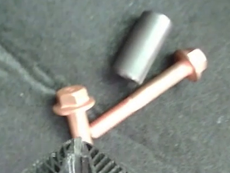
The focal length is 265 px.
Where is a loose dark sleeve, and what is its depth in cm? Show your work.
Location: (143, 47)
Edges: (123, 78), (158, 13)
Size in the image = sqrt((158 - 123)^2 + (78 - 13)^2) = 74 px
True size ≈ 3.6 cm
Distance from the camera = focal length * true size / size in the image = 265 * 3.6 / 74 = 12.9 cm
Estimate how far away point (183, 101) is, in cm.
16.2
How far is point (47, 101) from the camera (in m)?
0.138
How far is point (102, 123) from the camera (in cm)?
14.4
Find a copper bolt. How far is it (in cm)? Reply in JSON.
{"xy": [74, 102], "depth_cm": 12.8}
